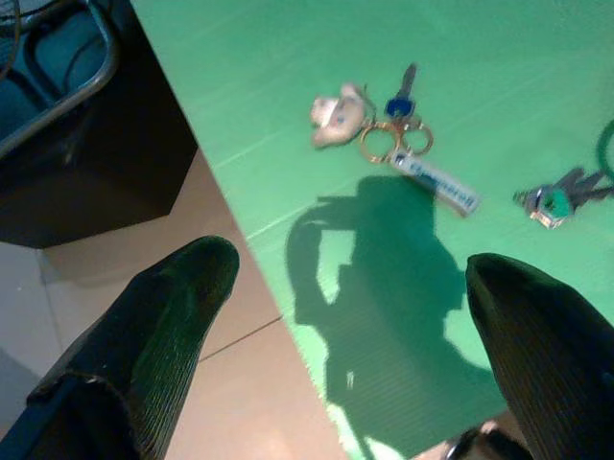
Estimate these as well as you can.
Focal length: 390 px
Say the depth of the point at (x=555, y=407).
About 66 mm.

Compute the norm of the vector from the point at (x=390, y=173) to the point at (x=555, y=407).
Best guess: 201 mm.

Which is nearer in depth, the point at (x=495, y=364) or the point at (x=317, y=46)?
I'd say the point at (x=495, y=364).

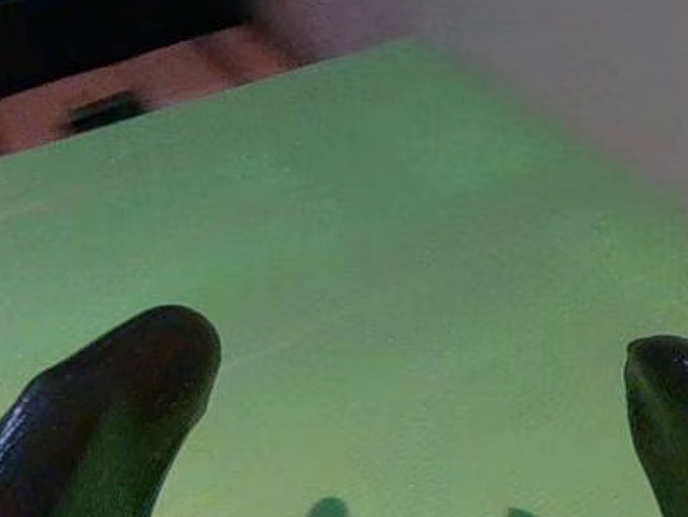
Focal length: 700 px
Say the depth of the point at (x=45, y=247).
About 381 mm.

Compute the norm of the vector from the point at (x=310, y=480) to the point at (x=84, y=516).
Best guess: 210 mm.

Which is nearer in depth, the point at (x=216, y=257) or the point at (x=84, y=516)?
I'd say the point at (x=84, y=516).

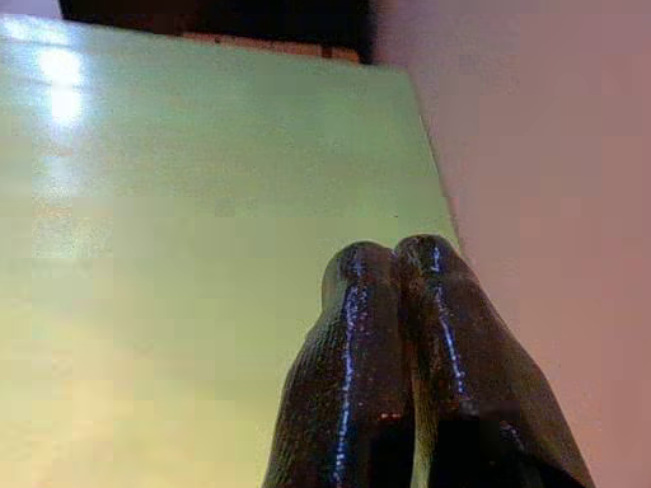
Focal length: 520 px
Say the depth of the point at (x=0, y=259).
About 285 mm.

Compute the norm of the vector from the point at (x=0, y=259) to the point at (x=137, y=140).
Best guess: 138 mm.

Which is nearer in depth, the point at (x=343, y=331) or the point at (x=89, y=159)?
I'd say the point at (x=343, y=331).

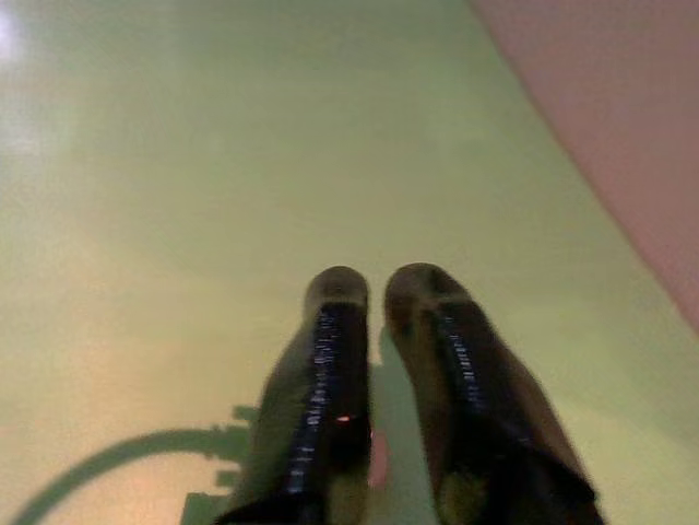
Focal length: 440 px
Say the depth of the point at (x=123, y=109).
About 184 mm.

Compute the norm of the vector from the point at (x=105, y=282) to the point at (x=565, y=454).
Best guess: 130 mm.

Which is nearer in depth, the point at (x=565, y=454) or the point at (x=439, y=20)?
I'd say the point at (x=565, y=454).

